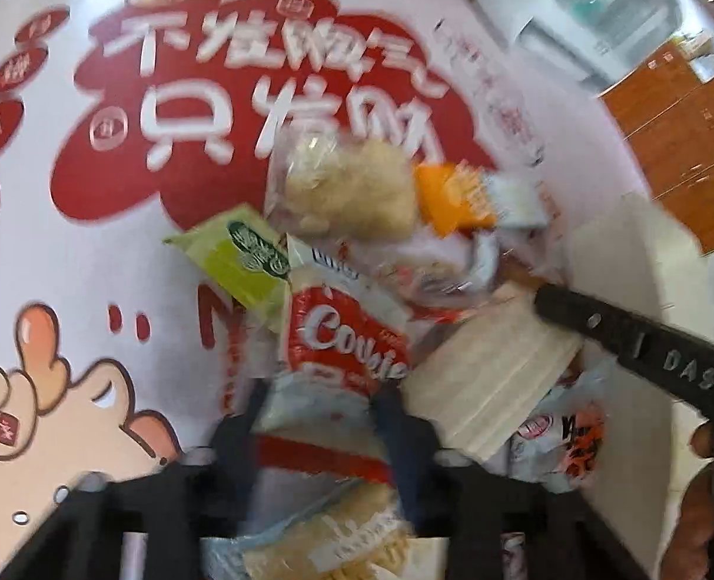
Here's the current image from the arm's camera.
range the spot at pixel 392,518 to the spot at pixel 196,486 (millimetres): 100
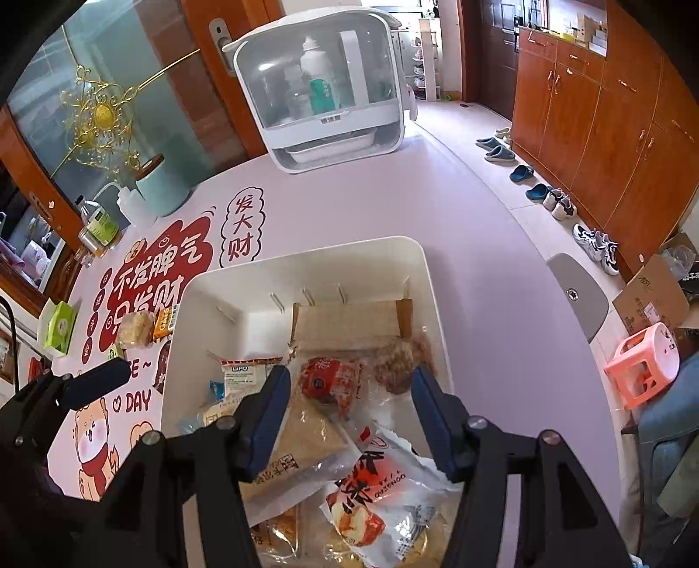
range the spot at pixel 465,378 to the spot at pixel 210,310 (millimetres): 285
